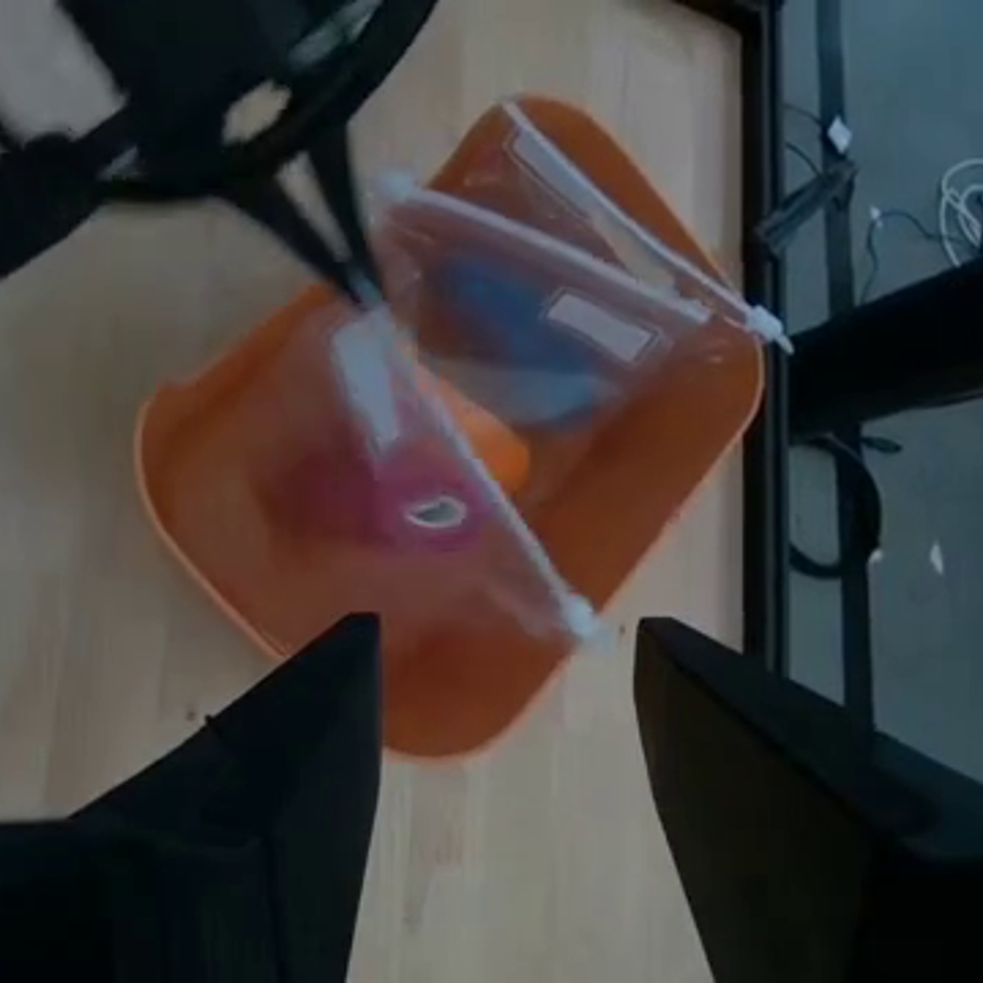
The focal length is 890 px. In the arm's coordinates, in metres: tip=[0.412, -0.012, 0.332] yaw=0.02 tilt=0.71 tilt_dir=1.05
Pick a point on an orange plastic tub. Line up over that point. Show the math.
Orange plastic tub: pixel (228, 449)
Spot straight below the gripper: (157, 687)
Gap right in the image: about 0.022 m
Gap up in the image: about 0.112 m
Image right, in the arm's axes = (cos(yaw), sin(yaw)) = (cos(0.02), sin(0.02)) = (1.000, 0.020)
Image up, in the arm's axes = (-sin(yaw), cos(yaw)) = (-0.020, 1.000)
Move = gap right * image right + gap up * image up = 0.022 * (1.000, 0.020) + 0.112 * (-0.020, 1.000) = (0.020, 0.112) m
New position = tip + move = (0.412, -0.012) + (0.020, 0.112) = (0.432, 0.100) m
Length of the move = sqrt(0.020^2 + 0.112^2) = 0.114 m
Lined up to begin with (within 0.02 m)? 0.114 >= 0.02, so no
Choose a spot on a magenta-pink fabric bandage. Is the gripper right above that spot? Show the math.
Magenta-pink fabric bandage: pixel (345, 498)
Spot straight below the gripper: (157, 687)
Gap right in the image: about 0.072 m
Gap up in the image: about 0.087 m
Image right, in the arm's axes = (cos(yaw), sin(yaw)) = (cos(0.02), sin(0.02)) = (1.000, 0.020)
Image up, in the arm's axes = (-sin(yaw), cos(yaw)) = (-0.020, 1.000)
Move = gap right * image right + gap up * image up = 0.072 * (1.000, 0.020) + 0.087 * (-0.020, 1.000) = (0.070, 0.088) m
New position = tip + move = (0.412, -0.012) + (0.070, 0.088) = (0.482, 0.076) m
Length of the move = sqrt(0.070^2 + 0.088^2) = 0.112 m
Lined up (within 0.02 m)? 0.112 >= 0.02, so no
